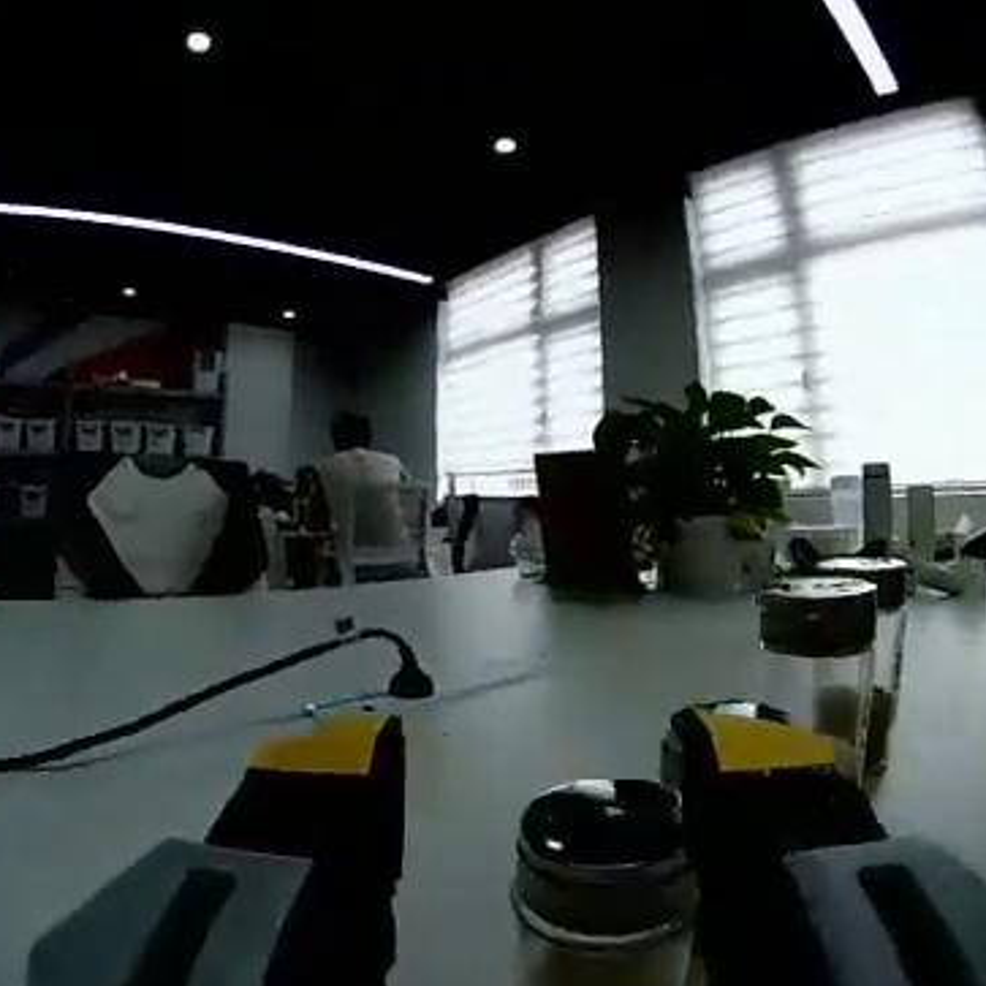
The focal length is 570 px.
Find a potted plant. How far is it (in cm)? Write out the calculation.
Position in the image: (713, 460)
Edges: (637, 518), (795, 440)
Size in pixels = sqrt((795 - 637)^2 + (518 - 440)^2) = 176 px
True size: about 30.9 cm
Distance from the camera = focal length * true size / size in pixels = 570 * 30.9 / 176 = 100.1 cm
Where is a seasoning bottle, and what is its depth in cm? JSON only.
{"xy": [816, 623], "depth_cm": 20.6}
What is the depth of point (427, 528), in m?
2.811
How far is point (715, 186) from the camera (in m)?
2.747
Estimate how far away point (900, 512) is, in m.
1.980
